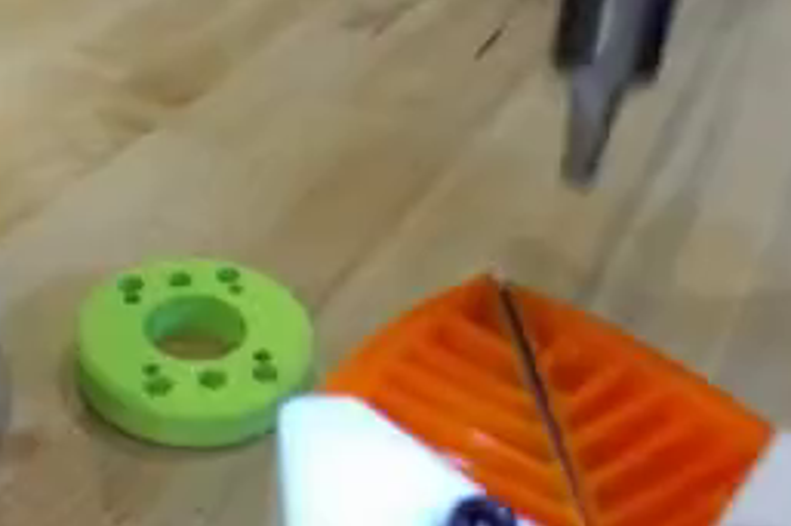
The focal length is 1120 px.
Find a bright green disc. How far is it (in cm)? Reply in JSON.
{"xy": [195, 336], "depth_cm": 42.9}
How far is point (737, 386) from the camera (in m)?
0.437
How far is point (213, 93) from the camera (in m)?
0.602
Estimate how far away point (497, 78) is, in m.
0.637
